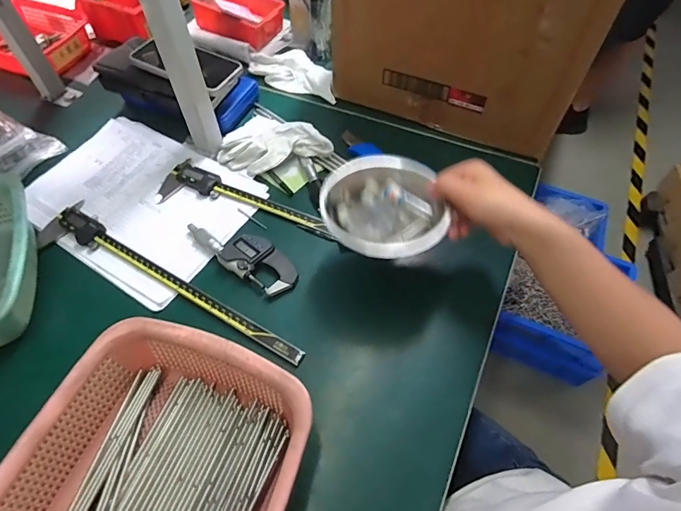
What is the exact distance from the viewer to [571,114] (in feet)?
4.920

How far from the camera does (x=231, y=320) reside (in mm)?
459

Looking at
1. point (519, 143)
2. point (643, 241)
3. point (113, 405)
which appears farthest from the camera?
point (643, 241)

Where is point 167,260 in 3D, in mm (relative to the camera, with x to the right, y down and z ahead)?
(-213, 6, 503)

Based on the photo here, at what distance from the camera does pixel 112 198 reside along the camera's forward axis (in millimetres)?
555

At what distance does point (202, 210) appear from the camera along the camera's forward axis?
0.547 m

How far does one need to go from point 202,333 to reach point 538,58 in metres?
0.480

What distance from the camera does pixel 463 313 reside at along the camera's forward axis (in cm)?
45.5

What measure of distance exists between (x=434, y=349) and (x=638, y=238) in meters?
1.218

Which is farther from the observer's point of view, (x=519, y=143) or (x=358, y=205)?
(x=519, y=143)

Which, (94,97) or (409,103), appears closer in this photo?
(409,103)

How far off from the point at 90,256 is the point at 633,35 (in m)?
1.610

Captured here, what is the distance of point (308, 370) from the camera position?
18.11 inches

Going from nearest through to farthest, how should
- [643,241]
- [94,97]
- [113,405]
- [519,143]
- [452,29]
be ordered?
[113,405] < [452,29] < [519,143] < [94,97] < [643,241]

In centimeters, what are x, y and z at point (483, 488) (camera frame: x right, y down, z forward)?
(13.4, 21.9, 39.7)

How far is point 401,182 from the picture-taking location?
44.9cm

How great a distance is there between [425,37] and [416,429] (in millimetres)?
467

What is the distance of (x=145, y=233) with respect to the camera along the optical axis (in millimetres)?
524

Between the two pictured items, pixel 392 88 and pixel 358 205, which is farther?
pixel 392 88

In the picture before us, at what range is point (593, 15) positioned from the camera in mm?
437

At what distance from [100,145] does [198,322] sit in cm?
34.4

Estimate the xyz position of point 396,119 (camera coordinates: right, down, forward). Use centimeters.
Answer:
(8.5, -20.6, 63.5)
